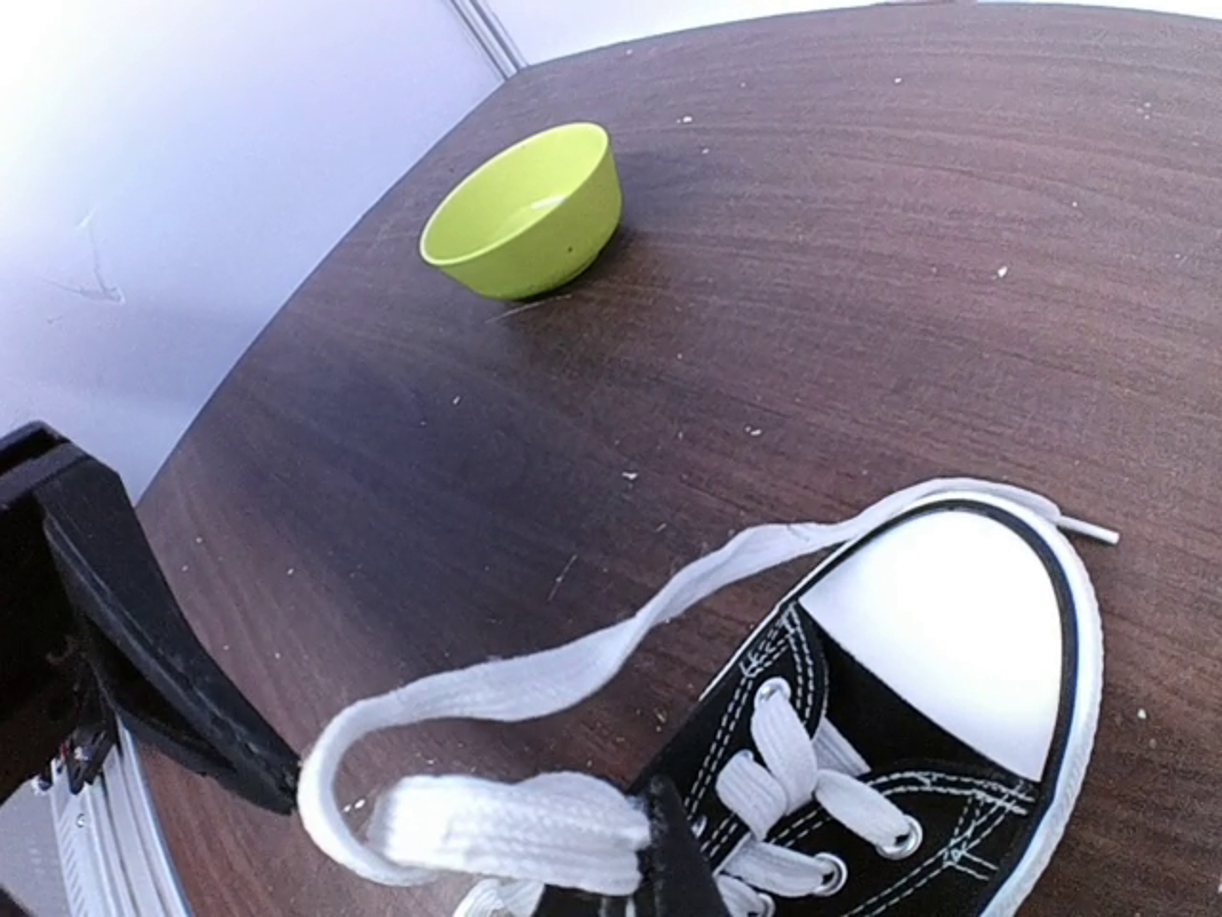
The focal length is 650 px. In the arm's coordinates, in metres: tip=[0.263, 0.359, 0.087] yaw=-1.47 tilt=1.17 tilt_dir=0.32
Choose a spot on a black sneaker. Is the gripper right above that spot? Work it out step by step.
Black sneaker: pixel (884, 755)
Going straight down, the gripper lands at: (708, 823)
Offset right in the picture: about 0.036 m
Offset up in the picture: about 0.008 m
Picture right, in the arm's axes = (cos(yaw), sin(yaw)) = (cos(-1.47), sin(-1.47)) = (0.101, -0.995)
Picture up, in the arm's axes = (-sin(yaw), cos(yaw)) = (0.995, 0.101)
Move = offset right * picture right + offset up * picture up = 0.036 * (0.101, -0.995) + 0.008 * (0.995, 0.101) = (0.012, -0.035) m
Goal = tip + move = (0.263, 0.359) + (0.012, -0.035) = (0.275, 0.324) m
Distance to move = sqrt(0.012^2 + (-0.035)^2) = 0.037 m
Lined up (within 0.02 m)? 0.037 >= 0.02, so no
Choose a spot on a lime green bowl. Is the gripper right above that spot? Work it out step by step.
Lime green bowl: pixel (531, 249)
Going straight down, the gripper lands at: (708, 823)
Offset right in the picture: about -0.061 m
Offset up in the picture: about 0.236 m
Picture right, in the arm's axes = (cos(yaw), sin(yaw)) = (cos(-1.47), sin(-1.47)) = (0.101, -0.995)
Picture up, in the arm's axes = (-sin(yaw), cos(yaw)) = (0.995, 0.101)
Move = offset right * picture right + offset up * picture up = -0.061 * (0.101, -0.995) + 0.236 * (0.995, 0.101) = (0.229, 0.085) m
Goal = tip + move = (0.263, 0.359) + (0.229, 0.085) = (0.492, 0.444) m
Distance to move = sqrt(0.229^2 + 0.085^2) = 0.244 m
Lined up (within 0.02 m)? 0.244 >= 0.02, so no
